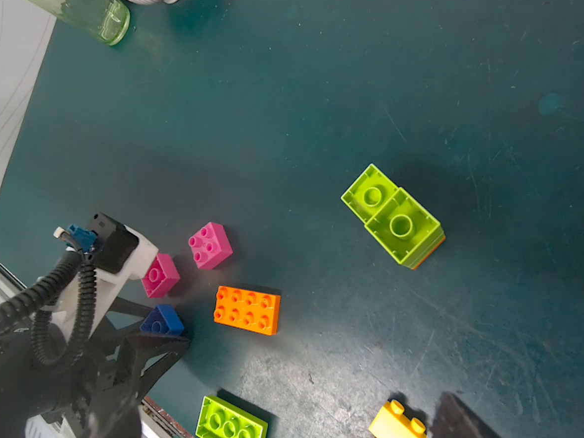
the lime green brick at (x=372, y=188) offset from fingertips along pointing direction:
16.1 centimeters.
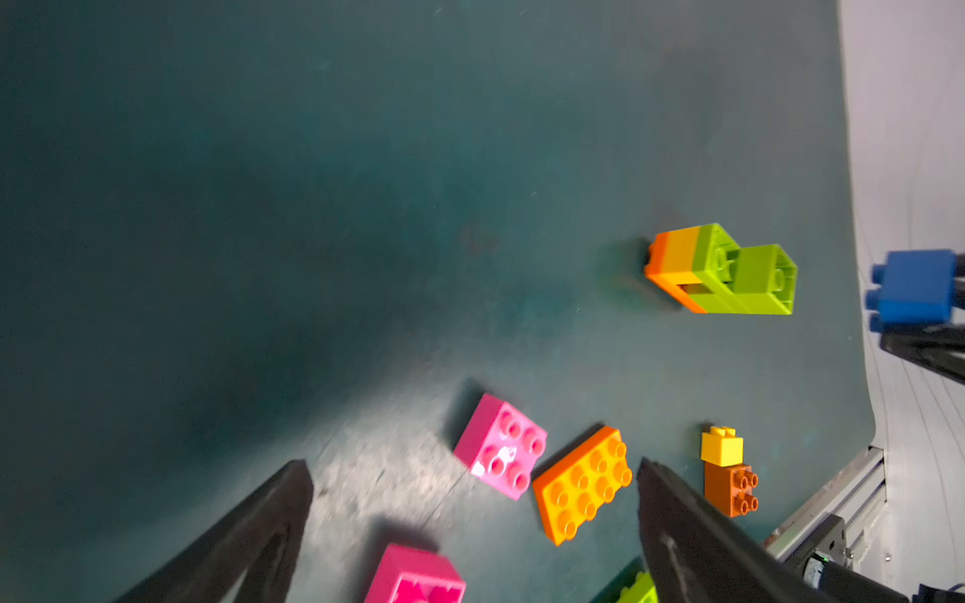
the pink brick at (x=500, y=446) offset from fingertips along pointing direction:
4.4 centimeters.
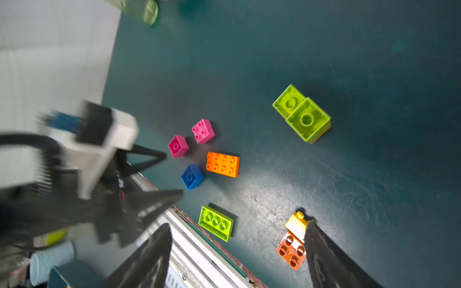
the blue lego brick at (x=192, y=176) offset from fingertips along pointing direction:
18.2 centimeters.
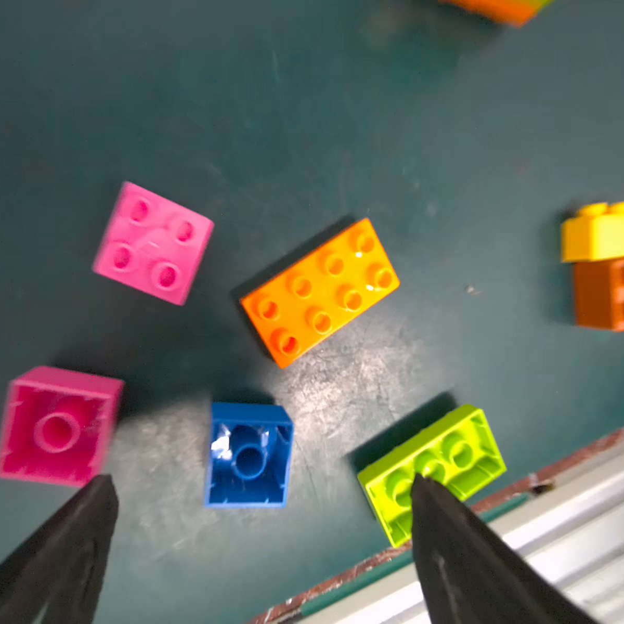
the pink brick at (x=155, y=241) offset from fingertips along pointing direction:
5.8 centimeters.
